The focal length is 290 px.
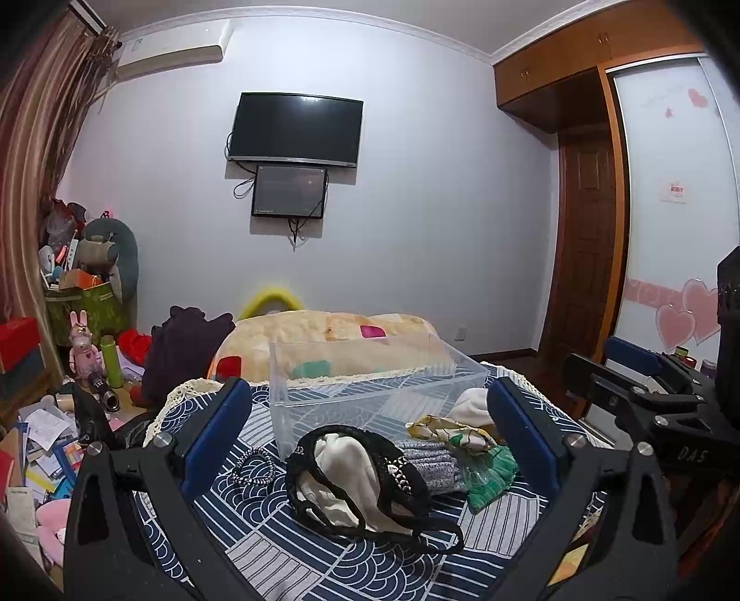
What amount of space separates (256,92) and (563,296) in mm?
2655

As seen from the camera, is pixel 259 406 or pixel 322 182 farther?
pixel 322 182

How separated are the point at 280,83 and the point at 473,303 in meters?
1.991

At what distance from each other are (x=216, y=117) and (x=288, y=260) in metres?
1.006

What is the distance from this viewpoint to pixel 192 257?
1398 mm

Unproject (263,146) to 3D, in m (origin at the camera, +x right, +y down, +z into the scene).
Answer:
(-0.586, -0.834, 1.316)

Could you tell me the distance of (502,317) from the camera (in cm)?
212.3

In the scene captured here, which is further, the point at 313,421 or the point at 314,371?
the point at 314,371

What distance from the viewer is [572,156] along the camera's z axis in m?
1.743

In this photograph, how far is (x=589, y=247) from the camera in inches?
67.01

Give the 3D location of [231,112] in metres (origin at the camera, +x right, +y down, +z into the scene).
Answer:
(-0.814, -1.093, 1.258)

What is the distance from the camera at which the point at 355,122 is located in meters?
1.420

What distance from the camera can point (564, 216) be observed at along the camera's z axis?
1.933m

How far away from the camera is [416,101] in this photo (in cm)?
153.8

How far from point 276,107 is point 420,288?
1443mm

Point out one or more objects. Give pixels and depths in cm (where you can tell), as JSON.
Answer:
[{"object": "clear plastic bin", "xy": [370, 383]}, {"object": "dark garment", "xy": [184, 351], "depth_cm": 65.5}, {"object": "blue patterned cloth", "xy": [323, 559]}, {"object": "beaded hair band", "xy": [254, 467]}, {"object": "beige blanket", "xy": [333, 342], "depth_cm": 41.5}, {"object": "pink rabbit toy", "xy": [83, 351]}]

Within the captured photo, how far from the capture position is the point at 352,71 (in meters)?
1.383
